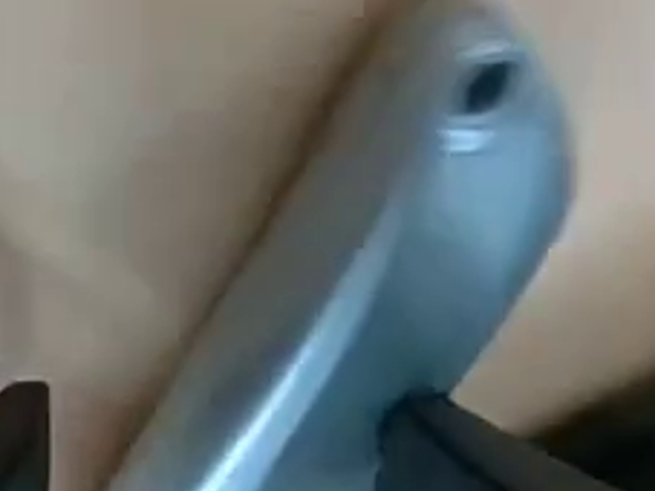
The point at column 385, row 206 has a depth from the camera of 3.7 in.
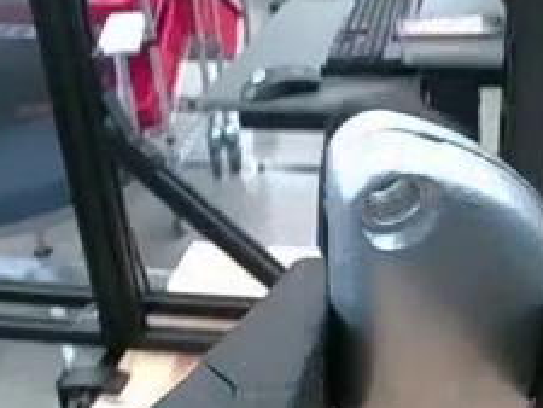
The point at column 138, row 286 has a depth from the camera of 29.9 in.
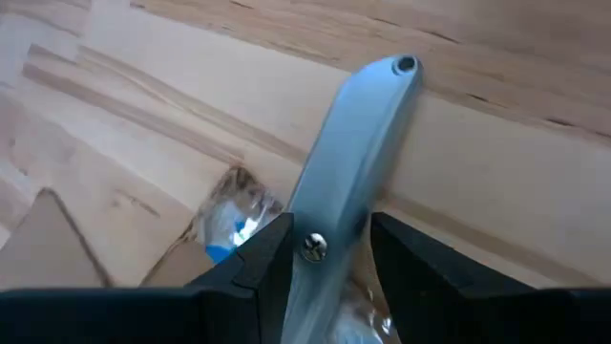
The point at column 517, row 113 has a depth from the camera of 4.1 in.
